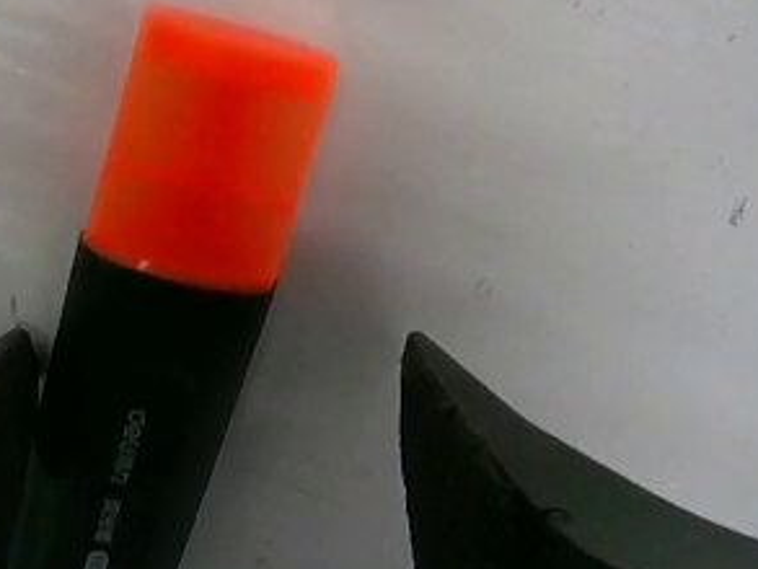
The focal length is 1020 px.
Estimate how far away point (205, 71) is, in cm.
12.6
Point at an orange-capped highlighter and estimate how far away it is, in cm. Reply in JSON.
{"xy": [223, 104], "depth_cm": 12.6}
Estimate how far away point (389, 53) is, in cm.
14.2
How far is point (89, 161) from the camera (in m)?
0.144
